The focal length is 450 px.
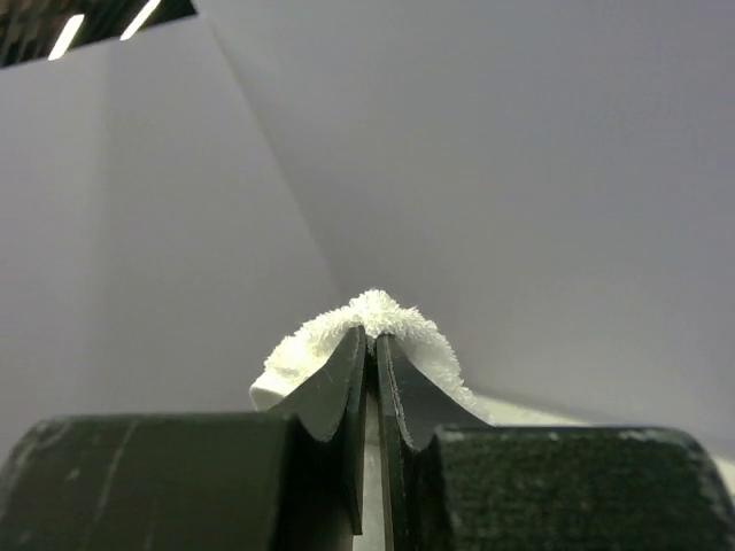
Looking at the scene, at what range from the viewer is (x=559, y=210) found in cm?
63.6

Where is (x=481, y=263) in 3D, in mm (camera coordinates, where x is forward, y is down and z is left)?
(785, -33, -182)

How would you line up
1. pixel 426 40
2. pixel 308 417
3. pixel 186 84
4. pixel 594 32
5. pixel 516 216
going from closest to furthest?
pixel 308 417
pixel 594 32
pixel 426 40
pixel 516 216
pixel 186 84

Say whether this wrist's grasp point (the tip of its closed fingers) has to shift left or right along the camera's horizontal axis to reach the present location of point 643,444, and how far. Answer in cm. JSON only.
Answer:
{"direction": "right", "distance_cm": 2.1}

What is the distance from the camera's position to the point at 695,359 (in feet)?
2.090

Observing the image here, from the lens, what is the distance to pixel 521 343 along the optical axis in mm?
835

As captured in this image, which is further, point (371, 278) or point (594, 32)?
point (371, 278)

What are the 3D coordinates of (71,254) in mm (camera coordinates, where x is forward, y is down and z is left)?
(737, -47, 503)

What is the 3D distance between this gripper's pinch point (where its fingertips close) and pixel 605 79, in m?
0.506

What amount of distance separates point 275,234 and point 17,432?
56.1cm

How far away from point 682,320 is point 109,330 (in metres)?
0.902

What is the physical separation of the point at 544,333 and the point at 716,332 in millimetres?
250

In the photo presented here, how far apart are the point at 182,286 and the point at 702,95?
0.837 m

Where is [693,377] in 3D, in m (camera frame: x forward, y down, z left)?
(0.654, 0.138, -0.463)

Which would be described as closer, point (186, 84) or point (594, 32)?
point (594, 32)

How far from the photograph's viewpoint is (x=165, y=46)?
816 millimetres

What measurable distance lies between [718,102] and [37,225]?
3.034ft

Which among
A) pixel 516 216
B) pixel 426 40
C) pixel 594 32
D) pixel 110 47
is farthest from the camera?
pixel 110 47

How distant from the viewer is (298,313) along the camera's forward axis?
1043 mm

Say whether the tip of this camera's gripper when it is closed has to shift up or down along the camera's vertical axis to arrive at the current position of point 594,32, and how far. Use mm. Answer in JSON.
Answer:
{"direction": "up", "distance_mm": 290}

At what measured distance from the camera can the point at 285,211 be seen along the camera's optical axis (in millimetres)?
1002

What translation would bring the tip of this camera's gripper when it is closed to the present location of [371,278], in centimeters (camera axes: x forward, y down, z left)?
(86.3, -2.8, 1.0)

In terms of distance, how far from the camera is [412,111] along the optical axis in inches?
27.29

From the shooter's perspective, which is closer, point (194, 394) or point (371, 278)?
point (194, 394)

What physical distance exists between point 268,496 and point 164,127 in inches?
36.57

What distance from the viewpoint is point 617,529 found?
0.096ft

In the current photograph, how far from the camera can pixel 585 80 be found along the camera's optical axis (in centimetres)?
51.9
